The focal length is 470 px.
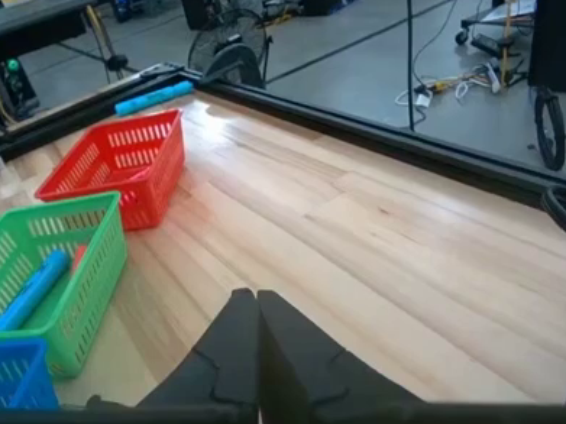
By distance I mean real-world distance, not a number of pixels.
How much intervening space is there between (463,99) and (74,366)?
101.15 inches

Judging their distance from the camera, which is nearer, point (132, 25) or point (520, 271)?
point (520, 271)

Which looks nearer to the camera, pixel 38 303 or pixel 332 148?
pixel 38 303

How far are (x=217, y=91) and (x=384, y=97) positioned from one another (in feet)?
7.287

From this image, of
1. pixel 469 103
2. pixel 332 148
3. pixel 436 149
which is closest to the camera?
pixel 436 149

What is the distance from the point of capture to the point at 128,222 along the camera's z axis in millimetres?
406

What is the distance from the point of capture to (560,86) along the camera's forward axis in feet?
7.483

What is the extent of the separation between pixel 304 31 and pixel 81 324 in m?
4.374

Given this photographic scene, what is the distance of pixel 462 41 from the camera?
3.150 meters

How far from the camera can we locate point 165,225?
417 mm

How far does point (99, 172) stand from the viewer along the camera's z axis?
0.498 metres

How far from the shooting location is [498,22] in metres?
2.894

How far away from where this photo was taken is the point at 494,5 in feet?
10.783

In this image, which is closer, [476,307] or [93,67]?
[476,307]

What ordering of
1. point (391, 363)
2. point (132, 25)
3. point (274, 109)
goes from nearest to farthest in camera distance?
point (391, 363), point (274, 109), point (132, 25)

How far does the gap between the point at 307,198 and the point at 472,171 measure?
0.129 meters

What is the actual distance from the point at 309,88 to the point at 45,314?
9.605 feet

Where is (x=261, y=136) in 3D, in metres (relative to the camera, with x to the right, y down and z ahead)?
(-0.026, -0.085, 0.537)

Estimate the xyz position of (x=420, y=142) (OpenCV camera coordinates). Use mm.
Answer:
(118, -61, 438)

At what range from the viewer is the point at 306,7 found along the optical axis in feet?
15.770

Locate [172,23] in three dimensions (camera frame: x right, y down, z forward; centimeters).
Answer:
(-138.7, -236.1, 581.6)

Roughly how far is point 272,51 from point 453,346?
4.060 meters

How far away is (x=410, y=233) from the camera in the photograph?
0.354 m
